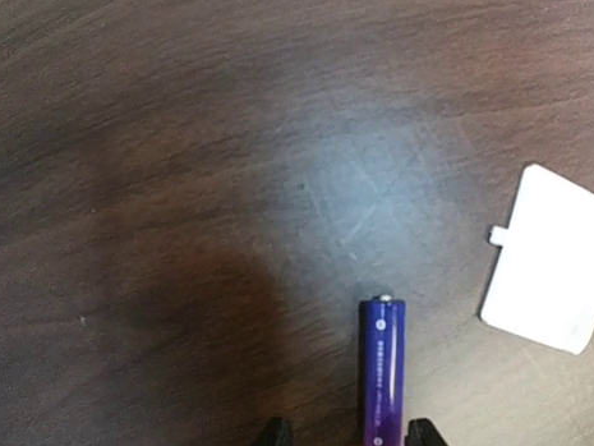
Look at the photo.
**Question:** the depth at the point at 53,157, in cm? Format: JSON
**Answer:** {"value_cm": 11.5}

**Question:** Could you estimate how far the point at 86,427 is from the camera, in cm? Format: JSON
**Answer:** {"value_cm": 10.7}

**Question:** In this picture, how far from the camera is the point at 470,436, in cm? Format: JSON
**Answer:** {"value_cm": 10.7}

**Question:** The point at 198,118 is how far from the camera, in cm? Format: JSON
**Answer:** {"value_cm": 11.5}

